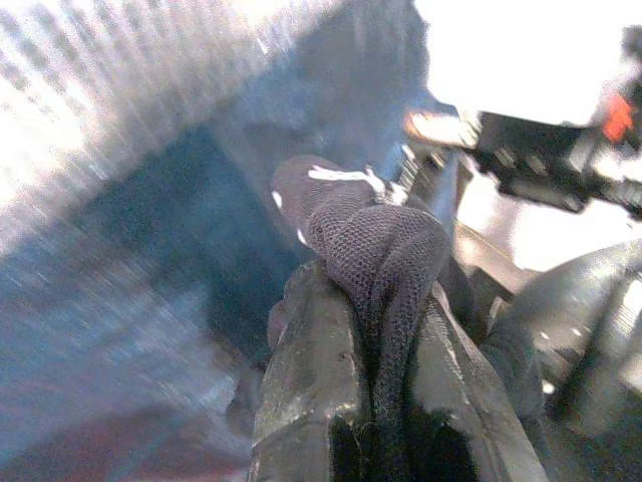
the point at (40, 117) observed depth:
12.4 cm.
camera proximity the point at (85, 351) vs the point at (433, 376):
The point at (433, 376).
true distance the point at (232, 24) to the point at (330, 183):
8.5 cm.
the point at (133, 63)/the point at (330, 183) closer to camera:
The point at (330, 183).
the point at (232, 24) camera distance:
15.3 cm.
